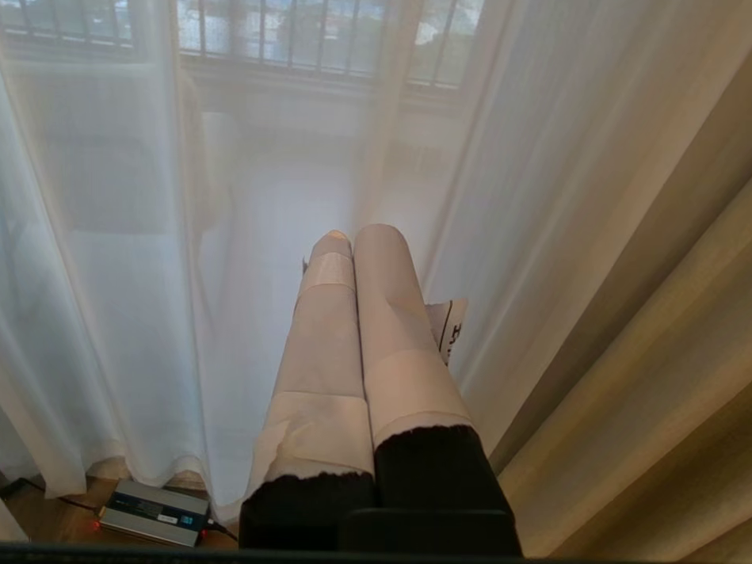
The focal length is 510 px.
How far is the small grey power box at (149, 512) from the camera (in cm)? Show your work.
True span: about 22.4 cm
Edge pixels: (107, 502), (205, 526)
Apparent span = sqrt((205 - 107)^2 + (526 - 502)^2) = 101 px
Distance from the camera = focal length * true span / apparent span = 510 * 22.4 / 101 = 113.1 cm
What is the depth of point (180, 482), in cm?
116.3
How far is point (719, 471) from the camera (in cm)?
55.6
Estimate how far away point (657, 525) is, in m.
0.630
